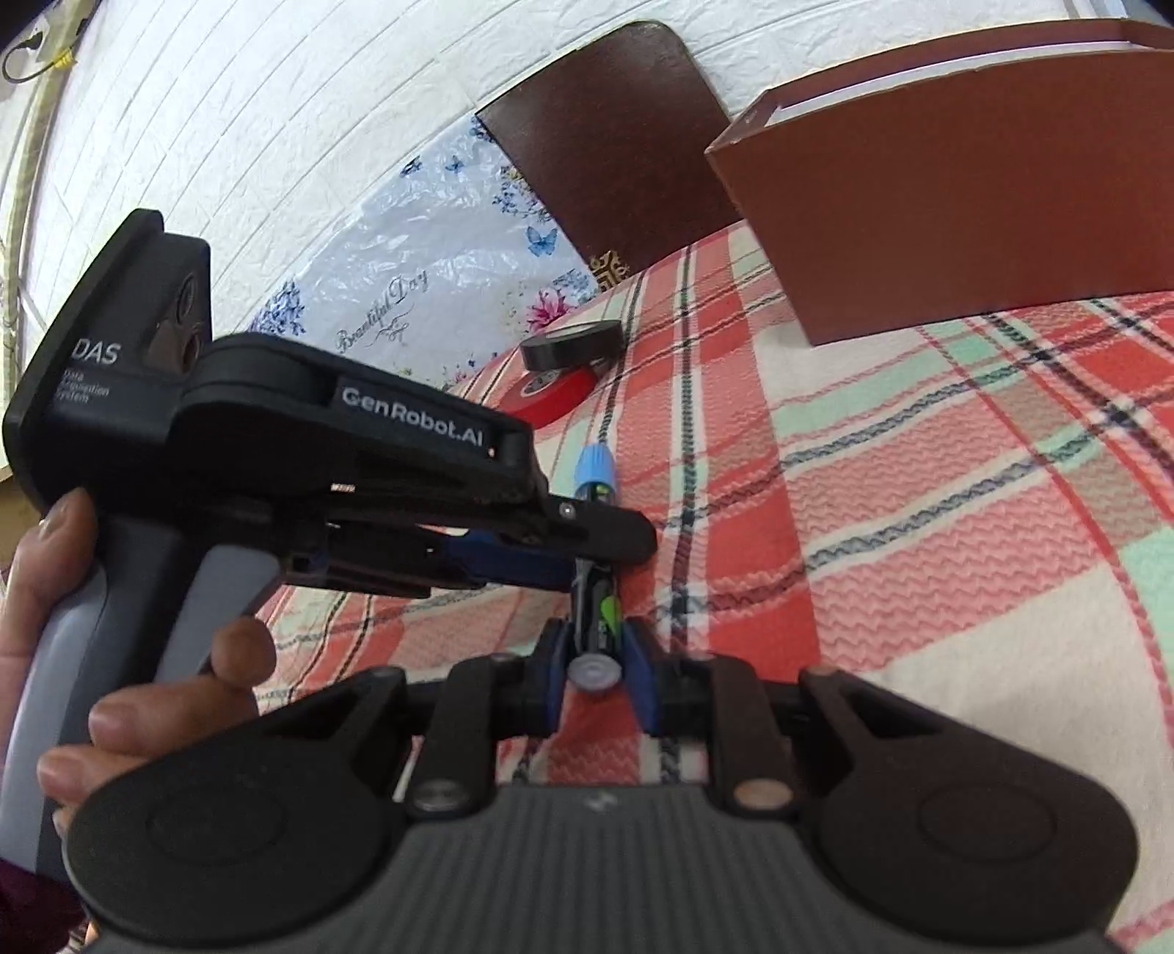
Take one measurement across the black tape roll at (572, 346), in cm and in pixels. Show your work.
Physical size ~ 7.0 cm
Edges: (522, 354), (623, 338)
Size in pixels = sqrt((623 - 522)**2 + (354 - 338)**2) = 102 px
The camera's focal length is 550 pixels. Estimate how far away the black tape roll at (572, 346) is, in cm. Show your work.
Distance = focal length * physical size / size in pixels = 550 * 7.0 / 102 = 37.7 cm
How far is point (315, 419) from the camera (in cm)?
9.4
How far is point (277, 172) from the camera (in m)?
0.49
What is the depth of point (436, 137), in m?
0.46
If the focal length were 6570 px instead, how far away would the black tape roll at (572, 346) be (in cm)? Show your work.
Distance = focal length * physical size / size in pixels = 6570 * 7.0 / 102 = 450.9 cm
